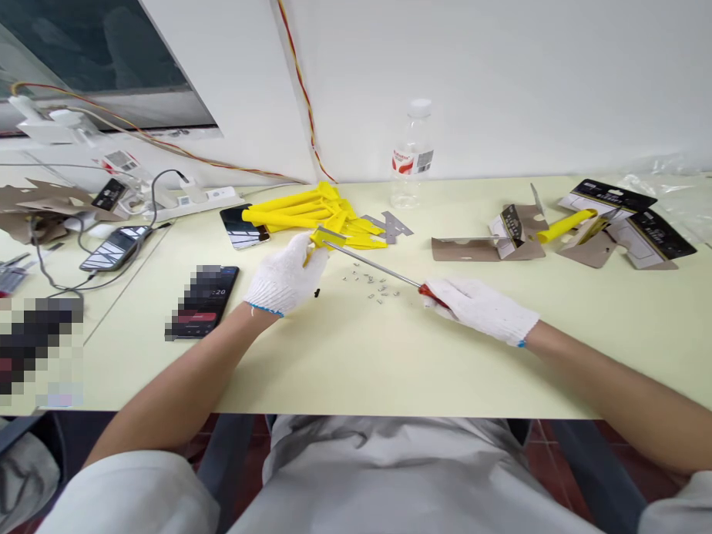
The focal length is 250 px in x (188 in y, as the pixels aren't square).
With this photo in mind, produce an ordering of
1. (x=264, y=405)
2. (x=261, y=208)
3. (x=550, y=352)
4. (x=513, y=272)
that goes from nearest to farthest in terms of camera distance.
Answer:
(x=550, y=352)
(x=264, y=405)
(x=513, y=272)
(x=261, y=208)

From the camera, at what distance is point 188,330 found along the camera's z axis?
35.9 centimetres

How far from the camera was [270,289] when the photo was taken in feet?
0.953

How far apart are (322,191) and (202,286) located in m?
0.341

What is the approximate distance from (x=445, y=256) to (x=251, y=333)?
348 mm

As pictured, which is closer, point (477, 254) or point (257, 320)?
point (257, 320)

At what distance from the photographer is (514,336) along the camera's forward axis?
255 millimetres

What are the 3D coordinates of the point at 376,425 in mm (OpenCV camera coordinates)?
(29, 297, 340)

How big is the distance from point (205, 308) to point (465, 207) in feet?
1.843

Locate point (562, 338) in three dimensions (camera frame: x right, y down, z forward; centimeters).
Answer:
(21.1, 9.7, 24.9)

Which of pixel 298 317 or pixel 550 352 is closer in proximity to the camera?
pixel 550 352

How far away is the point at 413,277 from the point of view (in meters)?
0.406

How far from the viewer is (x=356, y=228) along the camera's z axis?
1.613ft

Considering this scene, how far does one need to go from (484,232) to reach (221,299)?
1.659 feet

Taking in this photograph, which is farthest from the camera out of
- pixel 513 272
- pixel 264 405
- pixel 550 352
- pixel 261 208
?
pixel 261 208

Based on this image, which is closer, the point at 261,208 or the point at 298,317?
the point at 298,317

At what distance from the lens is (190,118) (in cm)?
58.3

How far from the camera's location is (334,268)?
1.419ft

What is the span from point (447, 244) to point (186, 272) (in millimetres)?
483

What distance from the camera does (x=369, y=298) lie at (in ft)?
1.275

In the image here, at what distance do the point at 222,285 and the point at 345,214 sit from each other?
287 millimetres

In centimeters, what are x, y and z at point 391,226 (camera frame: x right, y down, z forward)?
(7.2, -10.8, 49.9)

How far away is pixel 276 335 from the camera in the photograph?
0.350 meters
